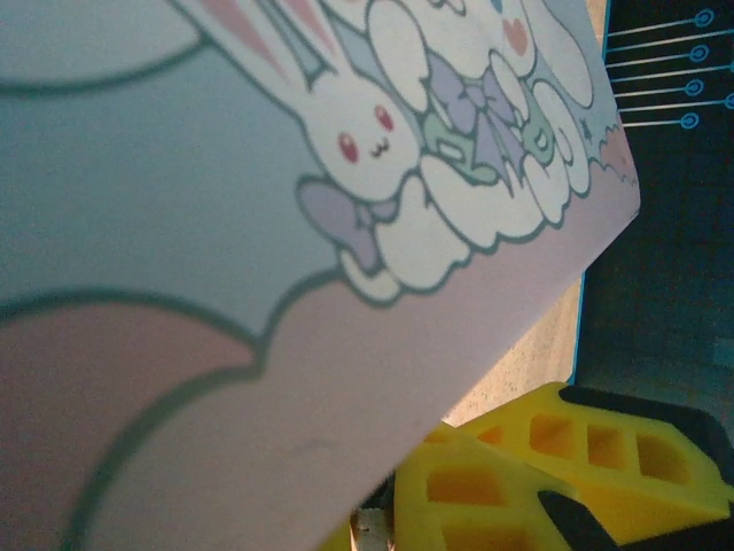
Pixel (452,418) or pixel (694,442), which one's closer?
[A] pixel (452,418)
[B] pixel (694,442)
[B]
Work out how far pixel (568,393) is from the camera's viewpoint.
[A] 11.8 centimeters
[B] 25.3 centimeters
[A]
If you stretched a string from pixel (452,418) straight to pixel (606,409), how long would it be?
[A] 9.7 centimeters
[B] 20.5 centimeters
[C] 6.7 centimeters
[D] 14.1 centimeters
[B]
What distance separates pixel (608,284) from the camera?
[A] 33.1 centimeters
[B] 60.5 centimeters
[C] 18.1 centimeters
[B]
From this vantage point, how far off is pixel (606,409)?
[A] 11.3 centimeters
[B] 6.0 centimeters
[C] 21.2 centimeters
[A]
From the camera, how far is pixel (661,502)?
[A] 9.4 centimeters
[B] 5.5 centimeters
[A]
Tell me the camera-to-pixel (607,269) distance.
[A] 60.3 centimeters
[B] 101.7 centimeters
[A]
